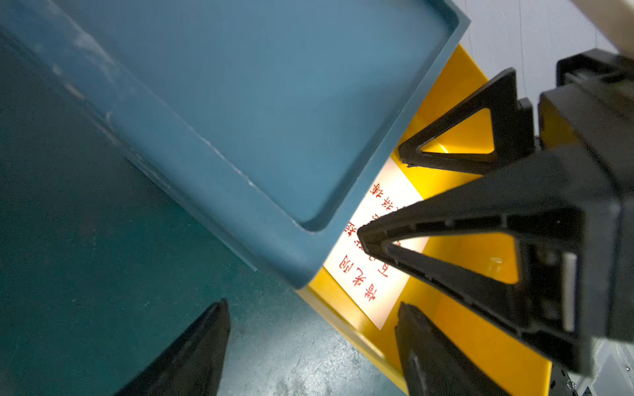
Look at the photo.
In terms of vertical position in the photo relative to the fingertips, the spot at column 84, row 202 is further up.
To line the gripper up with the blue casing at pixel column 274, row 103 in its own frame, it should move 0.015 metres to the left and 0.078 metres up.
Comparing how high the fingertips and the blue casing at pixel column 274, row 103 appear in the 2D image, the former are lower.
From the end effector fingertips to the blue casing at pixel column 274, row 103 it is 0.084 metres.
